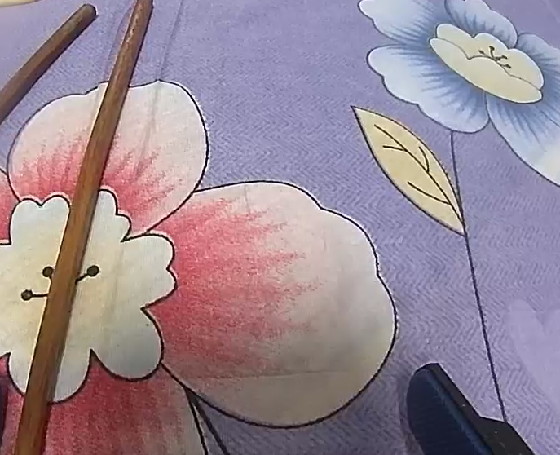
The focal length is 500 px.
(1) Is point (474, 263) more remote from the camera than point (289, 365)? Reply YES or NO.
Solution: YES
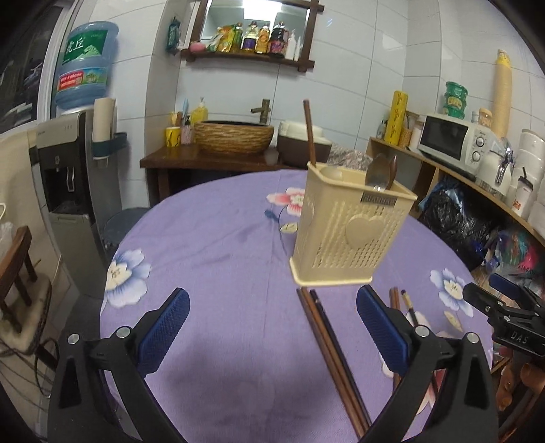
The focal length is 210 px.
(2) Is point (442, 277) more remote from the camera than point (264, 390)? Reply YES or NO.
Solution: YES
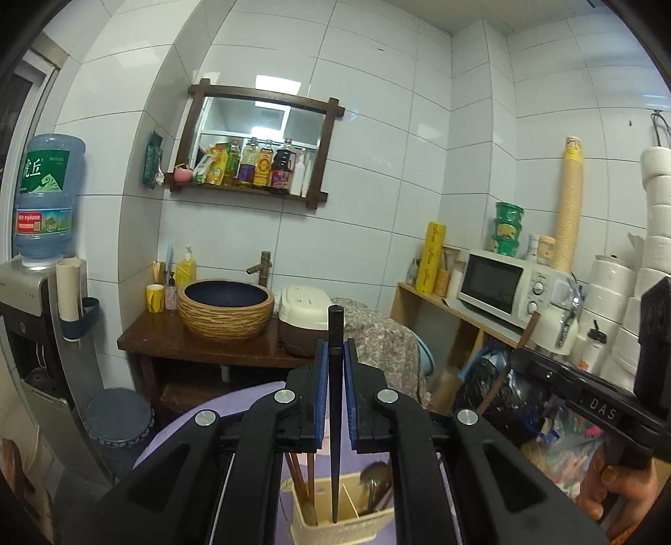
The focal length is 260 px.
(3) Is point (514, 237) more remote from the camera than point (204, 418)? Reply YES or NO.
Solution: YES
